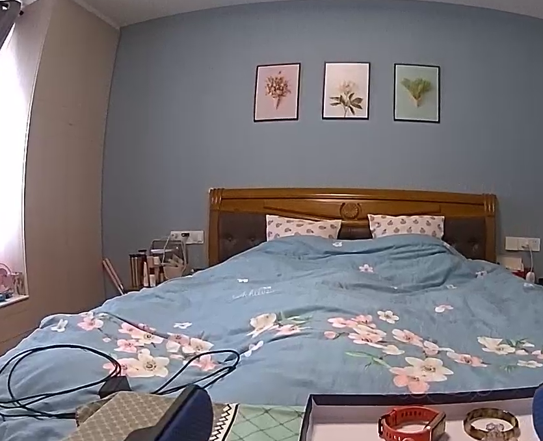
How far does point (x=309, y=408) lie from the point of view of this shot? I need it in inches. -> ~15.1in
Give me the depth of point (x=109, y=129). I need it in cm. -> ~291.2cm
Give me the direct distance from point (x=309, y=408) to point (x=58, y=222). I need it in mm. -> ~2539mm
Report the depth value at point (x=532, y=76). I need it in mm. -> ~2196mm
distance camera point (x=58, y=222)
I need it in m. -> ~2.428m
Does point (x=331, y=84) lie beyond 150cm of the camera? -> yes
